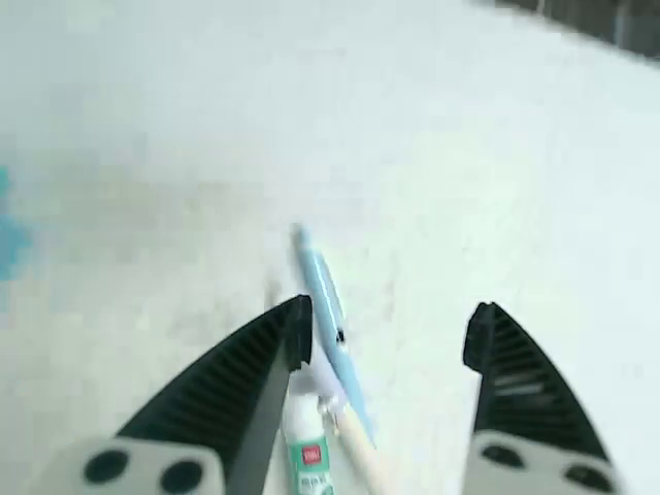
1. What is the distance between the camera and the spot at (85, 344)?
9.5 inches
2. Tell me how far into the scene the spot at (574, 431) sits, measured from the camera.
3.3 inches
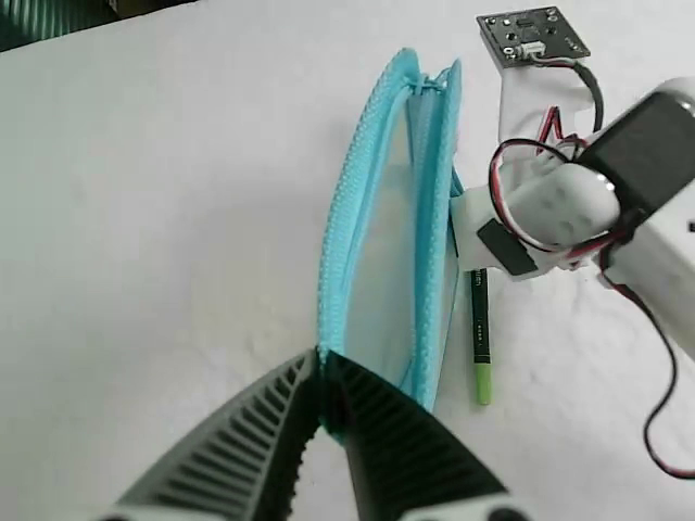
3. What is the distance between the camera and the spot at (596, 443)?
11.8 inches
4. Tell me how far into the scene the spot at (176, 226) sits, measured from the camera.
14.5 inches
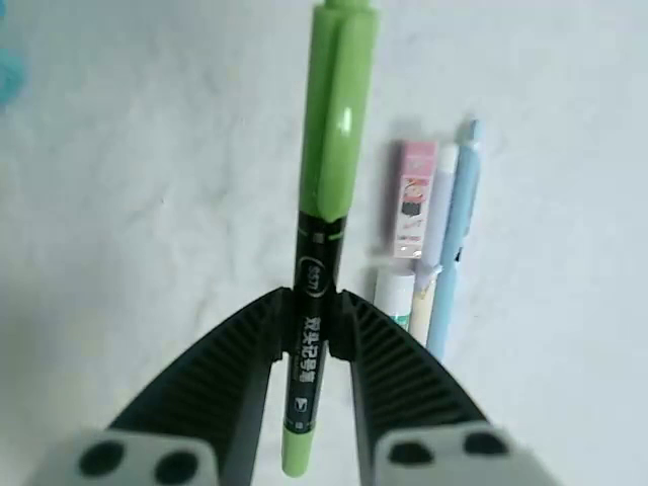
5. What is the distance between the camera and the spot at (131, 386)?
10.0 inches
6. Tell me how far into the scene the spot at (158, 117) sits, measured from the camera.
8.7 inches
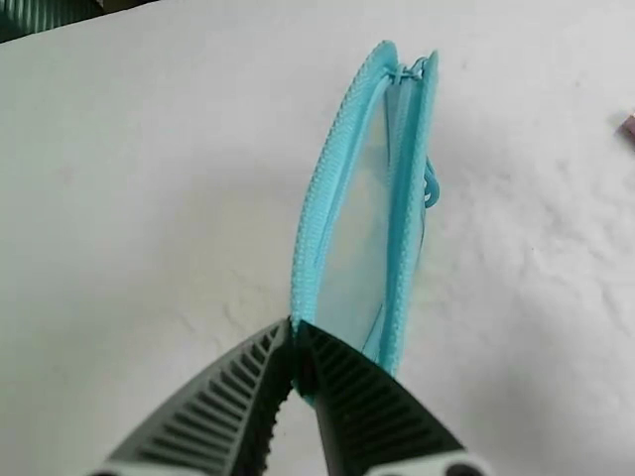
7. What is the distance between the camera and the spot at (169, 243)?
13.0 inches
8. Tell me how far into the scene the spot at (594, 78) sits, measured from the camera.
12.0 inches
